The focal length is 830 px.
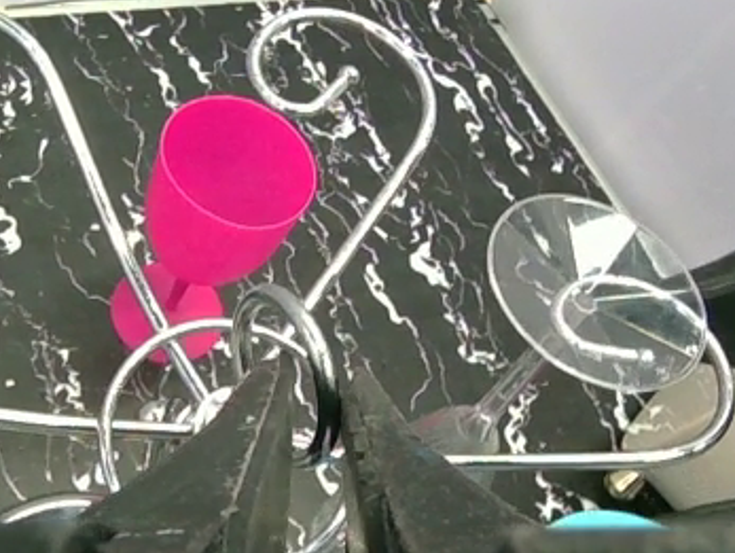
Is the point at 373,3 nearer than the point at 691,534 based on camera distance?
No

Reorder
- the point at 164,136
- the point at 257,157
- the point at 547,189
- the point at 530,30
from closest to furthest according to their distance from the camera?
1. the point at 164,136
2. the point at 257,157
3. the point at 547,189
4. the point at 530,30

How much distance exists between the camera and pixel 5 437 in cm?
45.9

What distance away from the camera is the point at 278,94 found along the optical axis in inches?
27.06

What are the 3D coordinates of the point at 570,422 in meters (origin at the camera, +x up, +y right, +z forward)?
(-0.111, 0.153, 0.636)

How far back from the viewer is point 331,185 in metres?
0.661

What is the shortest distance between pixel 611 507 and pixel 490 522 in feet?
1.881

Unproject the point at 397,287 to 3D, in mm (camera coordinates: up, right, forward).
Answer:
(-8, 22, 634)

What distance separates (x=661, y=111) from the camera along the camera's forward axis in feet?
2.599

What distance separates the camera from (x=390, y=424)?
0.372 feet

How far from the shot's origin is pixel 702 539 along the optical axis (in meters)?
0.035

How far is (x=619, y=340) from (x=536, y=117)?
0.635 m

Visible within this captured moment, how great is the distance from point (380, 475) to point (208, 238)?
32.5 cm

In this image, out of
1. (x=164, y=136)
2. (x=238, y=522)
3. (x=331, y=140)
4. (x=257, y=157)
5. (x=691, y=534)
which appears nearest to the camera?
(x=691, y=534)

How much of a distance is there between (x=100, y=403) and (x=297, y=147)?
197 mm

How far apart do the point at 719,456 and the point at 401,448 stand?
0.458 metres

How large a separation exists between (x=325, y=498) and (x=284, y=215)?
18.7cm

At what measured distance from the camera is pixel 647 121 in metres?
0.807

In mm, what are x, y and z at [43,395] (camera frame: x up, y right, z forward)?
(-70, -192, 480)

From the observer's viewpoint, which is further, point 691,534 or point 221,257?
point 221,257

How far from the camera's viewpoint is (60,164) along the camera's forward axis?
1.856 ft

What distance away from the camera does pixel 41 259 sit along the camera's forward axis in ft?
1.719

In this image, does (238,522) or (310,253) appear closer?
(238,522)
